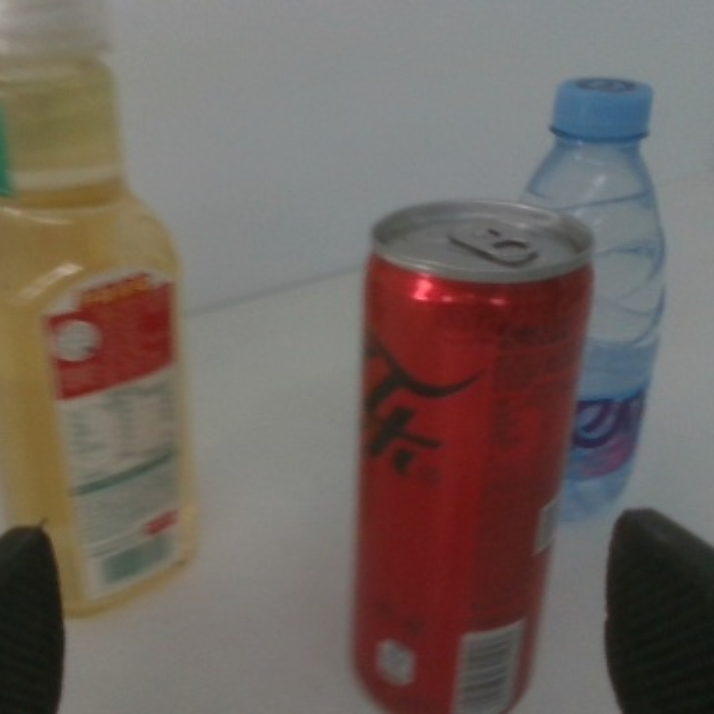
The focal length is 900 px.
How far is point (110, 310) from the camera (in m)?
0.264
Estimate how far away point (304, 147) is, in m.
0.530
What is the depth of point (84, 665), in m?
0.303
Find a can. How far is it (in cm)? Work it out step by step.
Location: (471, 455)
Edges: (360, 454), (564, 462)
Apparent size = √((564 - 360)² + (462 - 454)²) = 204 px
Actual size ≈ 5.2 cm
Depth = focal length · actual size / apparent size = 900 · 5.2 / 204 = 22.9 cm
